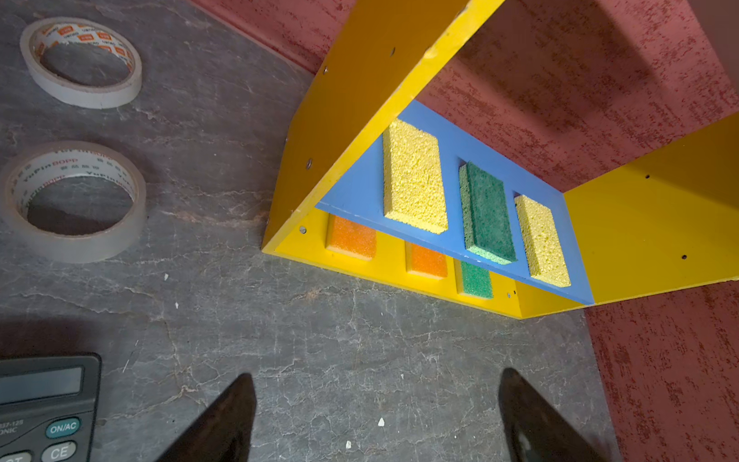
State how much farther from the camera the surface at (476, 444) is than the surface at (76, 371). 8.5 inches
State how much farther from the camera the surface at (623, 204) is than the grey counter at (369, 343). 3.0 inches
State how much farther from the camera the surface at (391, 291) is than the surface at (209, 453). 15.4 inches
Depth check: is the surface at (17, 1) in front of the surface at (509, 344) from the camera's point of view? yes
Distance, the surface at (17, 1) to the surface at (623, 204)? 32.9 inches
